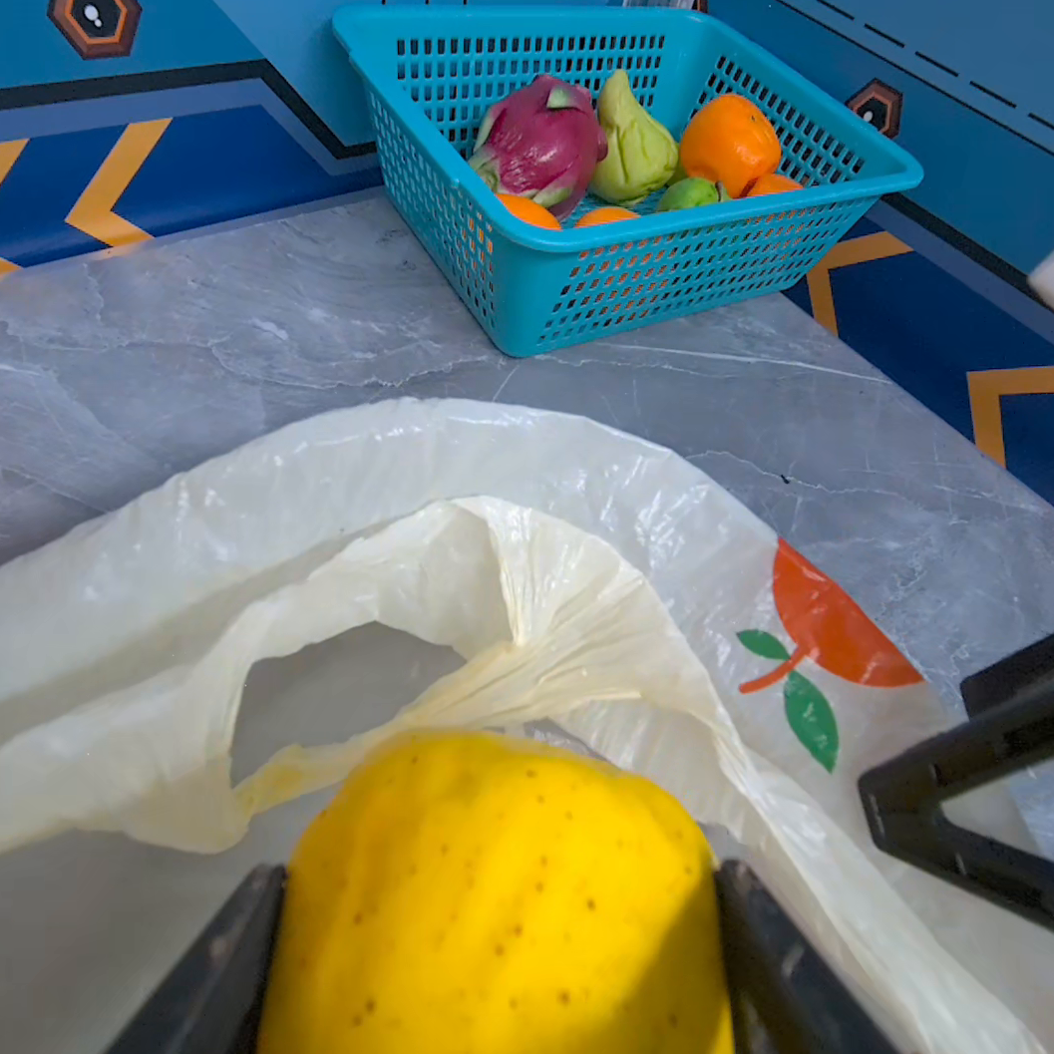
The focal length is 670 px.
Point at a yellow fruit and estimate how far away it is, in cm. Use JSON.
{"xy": [500, 948], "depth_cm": 7.3}
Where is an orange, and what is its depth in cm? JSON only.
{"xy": [733, 151], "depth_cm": 50.2}
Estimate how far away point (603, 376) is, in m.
0.445
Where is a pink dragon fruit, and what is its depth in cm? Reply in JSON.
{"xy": [539, 147], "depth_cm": 46.6}
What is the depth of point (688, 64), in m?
0.589
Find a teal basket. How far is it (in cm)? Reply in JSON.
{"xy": [579, 284], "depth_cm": 39.3}
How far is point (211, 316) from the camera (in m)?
0.408
